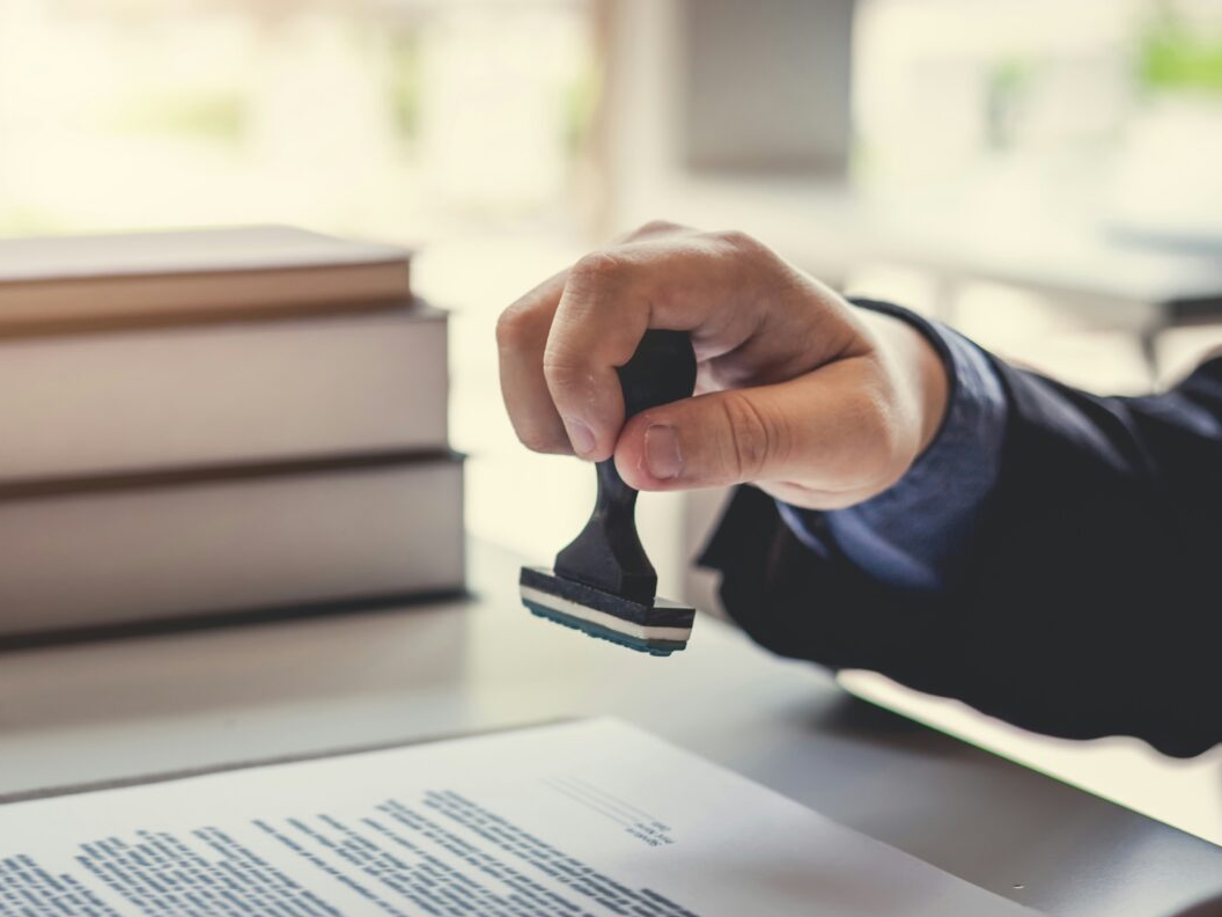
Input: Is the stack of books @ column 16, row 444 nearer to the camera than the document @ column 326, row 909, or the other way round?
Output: document
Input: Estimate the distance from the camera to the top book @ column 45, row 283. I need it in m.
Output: 0.72
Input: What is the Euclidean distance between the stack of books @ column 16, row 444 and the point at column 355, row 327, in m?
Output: 0.10
